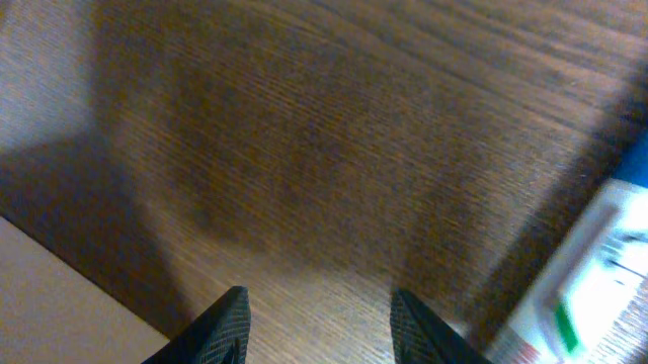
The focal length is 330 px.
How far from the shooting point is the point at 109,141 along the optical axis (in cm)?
13.5

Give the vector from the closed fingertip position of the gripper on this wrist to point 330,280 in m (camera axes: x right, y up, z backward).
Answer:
(0.003, 0.002, -0.012)

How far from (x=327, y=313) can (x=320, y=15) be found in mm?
96

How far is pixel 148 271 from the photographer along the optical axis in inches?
5.24

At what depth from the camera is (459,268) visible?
0.308ft

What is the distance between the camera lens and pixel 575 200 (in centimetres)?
8.3

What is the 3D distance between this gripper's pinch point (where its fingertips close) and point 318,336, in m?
0.023

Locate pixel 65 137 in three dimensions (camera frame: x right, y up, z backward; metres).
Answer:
(-0.113, 0.020, -0.143)

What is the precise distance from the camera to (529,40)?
0.084 m

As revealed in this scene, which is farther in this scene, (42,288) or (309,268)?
(42,288)

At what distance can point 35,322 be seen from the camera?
0.522 ft

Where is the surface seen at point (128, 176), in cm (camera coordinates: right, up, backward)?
(-7.8, 0.2, -13.3)

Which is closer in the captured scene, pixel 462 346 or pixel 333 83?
pixel 462 346

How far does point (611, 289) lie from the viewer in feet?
0.250

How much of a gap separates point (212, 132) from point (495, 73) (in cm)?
9.2

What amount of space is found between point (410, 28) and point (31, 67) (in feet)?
0.542

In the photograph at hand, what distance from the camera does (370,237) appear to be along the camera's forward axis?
102 mm

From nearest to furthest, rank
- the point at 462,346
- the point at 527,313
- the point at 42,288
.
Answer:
1. the point at 462,346
2. the point at 527,313
3. the point at 42,288

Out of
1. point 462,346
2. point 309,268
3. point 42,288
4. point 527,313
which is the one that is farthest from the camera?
point 42,288

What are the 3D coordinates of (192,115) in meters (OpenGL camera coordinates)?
(-0.047, 0.024, -0.120)

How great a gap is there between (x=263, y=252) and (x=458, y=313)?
64 millimetres

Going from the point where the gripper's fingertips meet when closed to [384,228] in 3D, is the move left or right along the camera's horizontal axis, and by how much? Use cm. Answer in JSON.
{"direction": "right", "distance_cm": 1.9}

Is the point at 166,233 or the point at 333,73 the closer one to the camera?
the point at 333,73

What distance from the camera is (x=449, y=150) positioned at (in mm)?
92

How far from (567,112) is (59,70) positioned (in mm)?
188

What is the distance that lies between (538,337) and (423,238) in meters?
0.037

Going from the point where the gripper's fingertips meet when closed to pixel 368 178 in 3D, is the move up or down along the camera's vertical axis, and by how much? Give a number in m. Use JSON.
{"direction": "up", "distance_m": 0.036}
